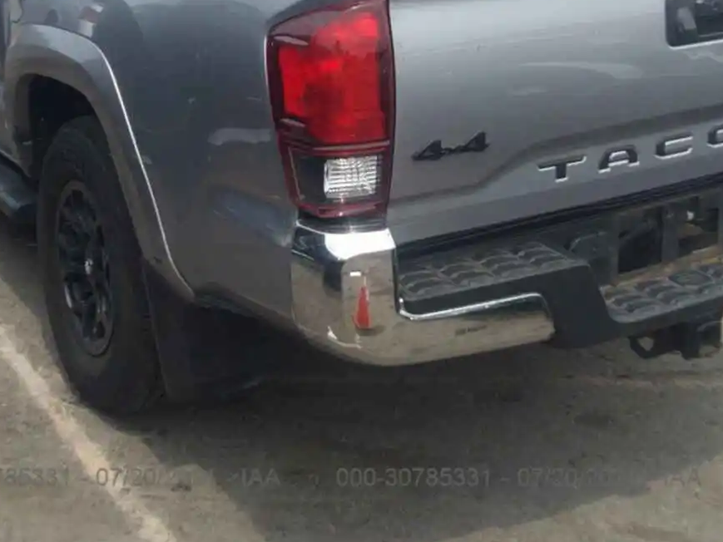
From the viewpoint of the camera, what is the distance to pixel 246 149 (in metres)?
2.84

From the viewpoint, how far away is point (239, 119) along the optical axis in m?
2.83

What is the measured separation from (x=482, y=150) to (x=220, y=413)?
1607 mm

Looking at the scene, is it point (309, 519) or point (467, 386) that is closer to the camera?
point (309, 519)

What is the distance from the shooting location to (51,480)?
3635 mm

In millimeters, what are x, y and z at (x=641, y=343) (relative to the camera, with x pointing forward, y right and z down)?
(3599, 801, 206)

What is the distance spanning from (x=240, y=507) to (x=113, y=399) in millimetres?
561

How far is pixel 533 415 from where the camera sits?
4098 mm

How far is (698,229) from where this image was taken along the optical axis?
135 inches

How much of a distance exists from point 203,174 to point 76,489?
113cm

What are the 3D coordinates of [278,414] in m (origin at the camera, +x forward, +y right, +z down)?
(4.05, -0.27, 0.46)

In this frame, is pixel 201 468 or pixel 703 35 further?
pixel 201 468

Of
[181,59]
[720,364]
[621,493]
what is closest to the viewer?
[181,59]

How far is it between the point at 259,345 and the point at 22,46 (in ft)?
4.09

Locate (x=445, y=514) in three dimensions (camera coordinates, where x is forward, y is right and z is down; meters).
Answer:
(3.54, 0.23, 0.68)

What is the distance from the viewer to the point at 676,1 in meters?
3.03

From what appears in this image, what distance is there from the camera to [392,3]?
2592 mm

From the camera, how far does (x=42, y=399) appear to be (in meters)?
4.09

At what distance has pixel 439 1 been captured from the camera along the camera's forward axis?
266 cm

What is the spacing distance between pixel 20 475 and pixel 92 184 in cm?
88

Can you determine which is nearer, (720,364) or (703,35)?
(703,35)

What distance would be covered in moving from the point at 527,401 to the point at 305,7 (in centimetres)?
198

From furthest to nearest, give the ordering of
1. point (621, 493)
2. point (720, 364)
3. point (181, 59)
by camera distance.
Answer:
point (720, 364) → point (621, 493) → point (181, 59)
